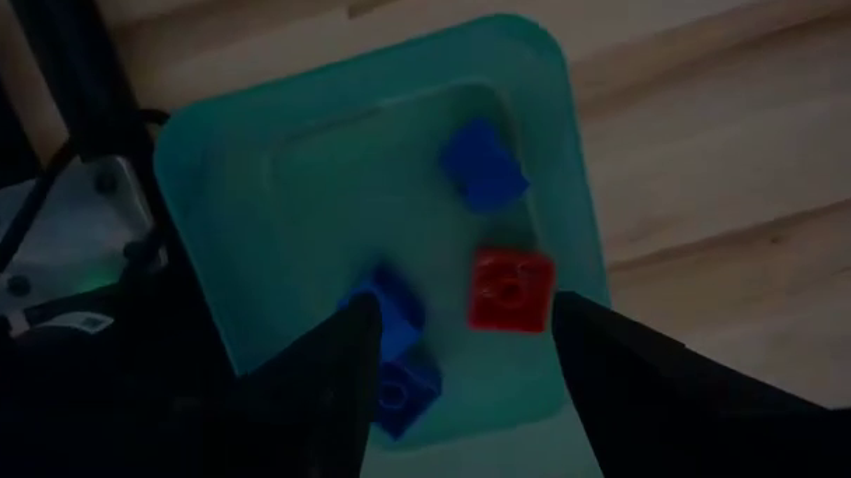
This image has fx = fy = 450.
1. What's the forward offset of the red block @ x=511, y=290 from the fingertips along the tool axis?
7.5cm more.
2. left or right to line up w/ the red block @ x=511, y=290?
I'm going with right.
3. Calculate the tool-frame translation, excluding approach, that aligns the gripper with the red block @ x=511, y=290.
It's 2.4cm right and 3.4cm down in the gripper's frame.
